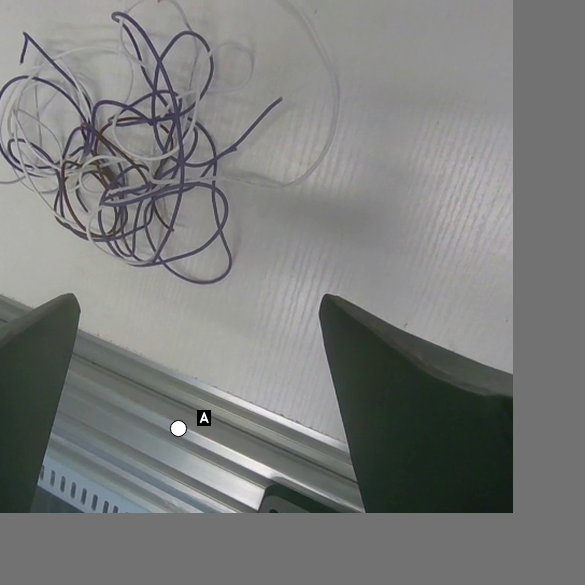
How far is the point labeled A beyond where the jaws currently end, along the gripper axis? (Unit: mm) 18
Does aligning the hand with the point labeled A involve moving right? Nope
